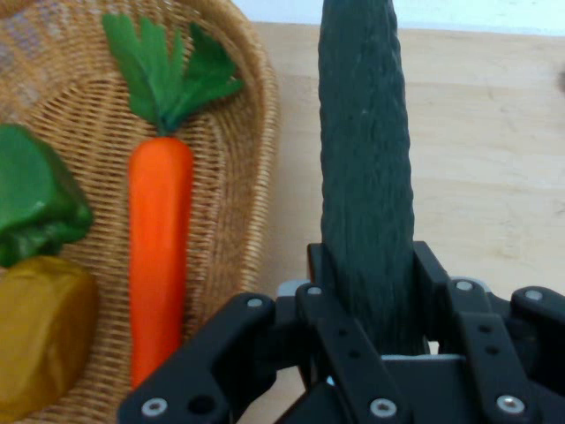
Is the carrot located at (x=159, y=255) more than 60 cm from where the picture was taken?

No

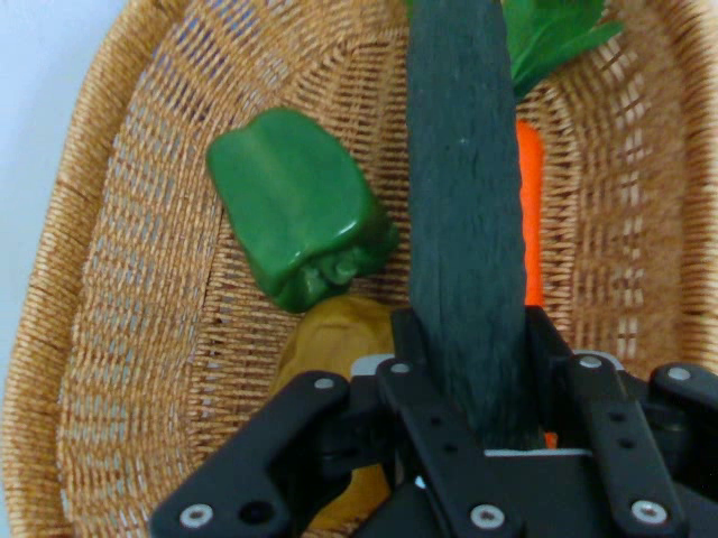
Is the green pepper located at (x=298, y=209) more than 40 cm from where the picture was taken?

No

